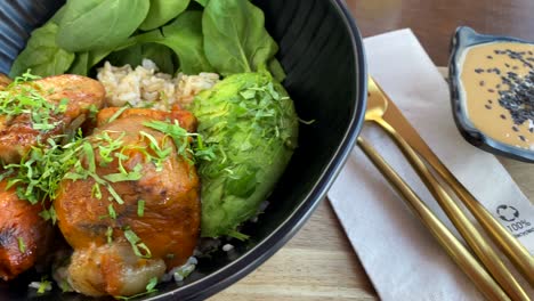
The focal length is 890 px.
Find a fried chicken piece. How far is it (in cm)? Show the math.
Location: (150, 227)
Edges: (106, 293), (156, 113)
Size in pixels = √((156 − 106)² + (293 − 113)²) = 187 px
Physical size ≈ 8.5 cm
Distance = focal length × physical size / size in pixels = 890 × 8.5 / 187 = 40.5 cm
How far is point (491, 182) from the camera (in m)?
0.52
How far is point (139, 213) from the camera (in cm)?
40.1
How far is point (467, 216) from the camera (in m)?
0.50
